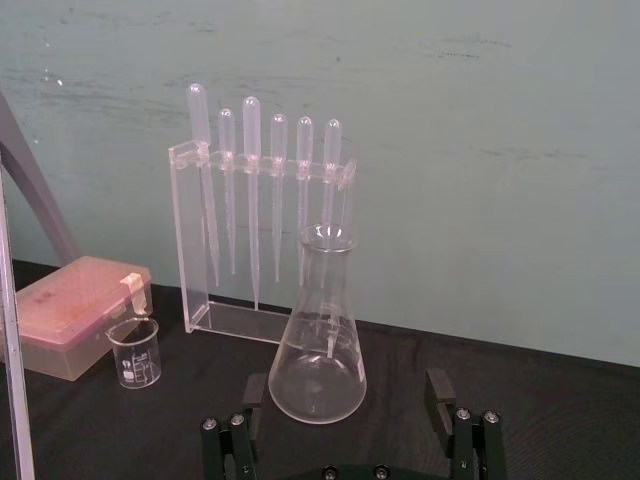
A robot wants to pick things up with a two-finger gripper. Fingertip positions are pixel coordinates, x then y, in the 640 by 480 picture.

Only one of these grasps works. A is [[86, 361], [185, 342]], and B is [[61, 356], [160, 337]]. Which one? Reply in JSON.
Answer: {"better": "A", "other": "slips"}

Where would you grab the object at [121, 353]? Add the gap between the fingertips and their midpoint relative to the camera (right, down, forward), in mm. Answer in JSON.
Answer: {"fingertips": [[99, 366], [174, 346]], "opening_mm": 61, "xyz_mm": [-163, 97, 345]}

